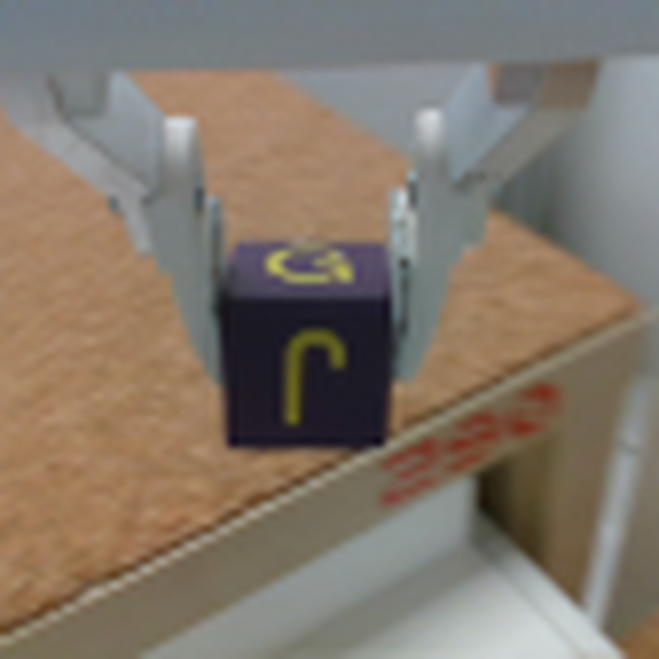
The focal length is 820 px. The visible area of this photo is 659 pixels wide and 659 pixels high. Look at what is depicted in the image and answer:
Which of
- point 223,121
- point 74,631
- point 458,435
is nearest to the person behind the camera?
point 74,631

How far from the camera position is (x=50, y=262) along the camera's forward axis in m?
0.34

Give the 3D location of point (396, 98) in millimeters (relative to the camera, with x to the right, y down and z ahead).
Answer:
(47, -186, 658)

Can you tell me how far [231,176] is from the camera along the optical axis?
38.6 centimetres

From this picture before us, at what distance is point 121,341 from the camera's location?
0.977ft

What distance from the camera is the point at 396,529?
0.32m

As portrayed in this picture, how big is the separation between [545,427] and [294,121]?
8.44 inches

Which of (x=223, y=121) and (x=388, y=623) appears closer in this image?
(x=388, y=623)

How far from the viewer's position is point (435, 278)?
6.88 inches

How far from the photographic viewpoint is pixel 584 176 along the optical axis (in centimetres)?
72.0

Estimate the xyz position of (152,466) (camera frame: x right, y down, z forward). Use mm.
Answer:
(-56, 42, 252)

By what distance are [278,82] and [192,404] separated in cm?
24.6

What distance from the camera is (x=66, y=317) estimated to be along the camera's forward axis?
30.9 centimetres

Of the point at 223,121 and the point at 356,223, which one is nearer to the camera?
the point at 356,223

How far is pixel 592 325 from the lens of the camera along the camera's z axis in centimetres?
28.9

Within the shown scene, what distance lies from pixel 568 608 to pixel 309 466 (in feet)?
0.45

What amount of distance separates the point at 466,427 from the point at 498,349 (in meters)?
0.03

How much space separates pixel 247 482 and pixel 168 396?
0.156 ft

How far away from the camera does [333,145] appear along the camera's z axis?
403 mm

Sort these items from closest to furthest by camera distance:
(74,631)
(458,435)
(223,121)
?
(74,631) < (458,435) < (223,121)

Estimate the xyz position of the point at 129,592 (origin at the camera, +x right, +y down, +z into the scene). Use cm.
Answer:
(-5.7, 7.2, 22.8)

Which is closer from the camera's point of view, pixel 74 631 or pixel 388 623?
pixel 74 631

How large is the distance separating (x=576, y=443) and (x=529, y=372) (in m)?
0.05
